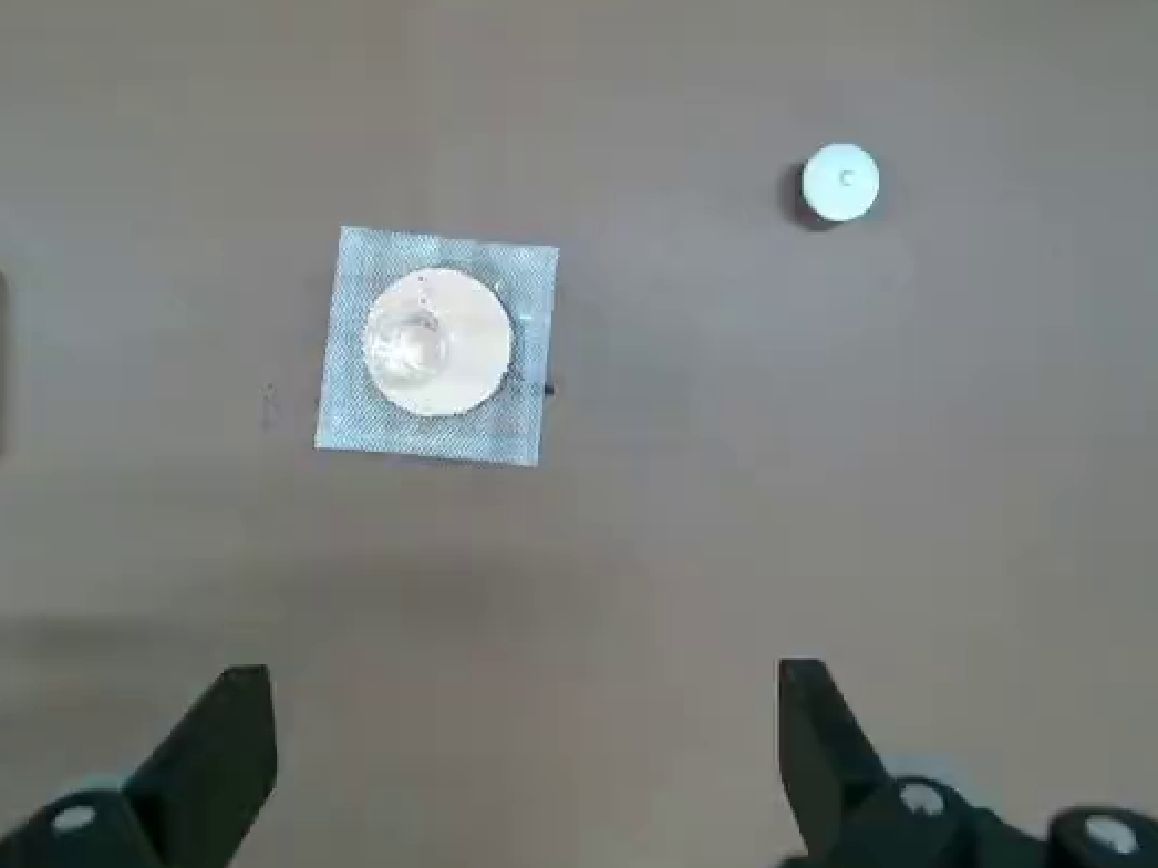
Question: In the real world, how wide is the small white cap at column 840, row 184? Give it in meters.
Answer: 0.055 m

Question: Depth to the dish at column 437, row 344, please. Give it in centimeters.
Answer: 47.9 cm

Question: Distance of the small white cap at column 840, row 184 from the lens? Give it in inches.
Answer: 23.0 in

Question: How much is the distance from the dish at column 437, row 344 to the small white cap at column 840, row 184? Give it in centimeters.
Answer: 30.0 cm

